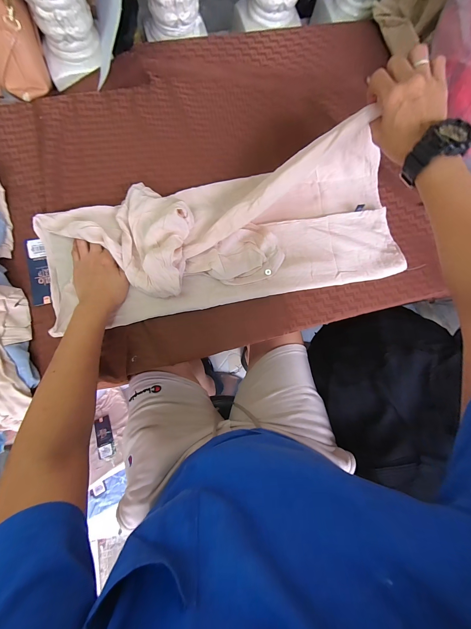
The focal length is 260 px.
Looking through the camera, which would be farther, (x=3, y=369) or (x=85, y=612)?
(x=3, y=369)

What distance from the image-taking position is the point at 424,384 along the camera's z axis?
48.7 cm

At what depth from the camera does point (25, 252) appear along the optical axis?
1.481 ft

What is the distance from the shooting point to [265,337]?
18.88 inches

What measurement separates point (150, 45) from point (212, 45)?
0.401ft

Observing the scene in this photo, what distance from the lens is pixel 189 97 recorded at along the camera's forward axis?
0.518 m

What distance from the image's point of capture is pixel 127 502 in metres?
0.427

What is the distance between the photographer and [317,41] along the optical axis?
52.7 centimetres

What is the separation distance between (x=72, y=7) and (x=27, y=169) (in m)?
0.286

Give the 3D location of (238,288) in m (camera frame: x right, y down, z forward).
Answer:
(0.005, -0.048, 0.474)

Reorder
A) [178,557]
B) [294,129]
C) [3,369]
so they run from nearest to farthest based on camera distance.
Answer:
[178,557] → [3,369] → [294,129]

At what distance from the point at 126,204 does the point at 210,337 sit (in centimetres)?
27.5

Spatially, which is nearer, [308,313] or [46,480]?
[46,480]

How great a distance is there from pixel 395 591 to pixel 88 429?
0.345 metres

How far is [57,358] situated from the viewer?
0.347 meters

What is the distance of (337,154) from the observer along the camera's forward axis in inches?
18.89

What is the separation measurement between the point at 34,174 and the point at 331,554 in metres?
0.686

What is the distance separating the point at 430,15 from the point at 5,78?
2.630 feet

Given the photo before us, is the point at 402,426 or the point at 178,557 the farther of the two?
the point at 402,426

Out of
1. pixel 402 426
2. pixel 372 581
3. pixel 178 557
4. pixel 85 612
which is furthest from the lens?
pixel 402 426

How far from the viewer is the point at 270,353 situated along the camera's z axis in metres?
0.576

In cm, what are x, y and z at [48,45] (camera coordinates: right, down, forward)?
(-36.1, -51.9, 49.5)

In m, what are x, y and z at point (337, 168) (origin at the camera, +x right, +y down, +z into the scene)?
(0.202, -0.290, 0.508)
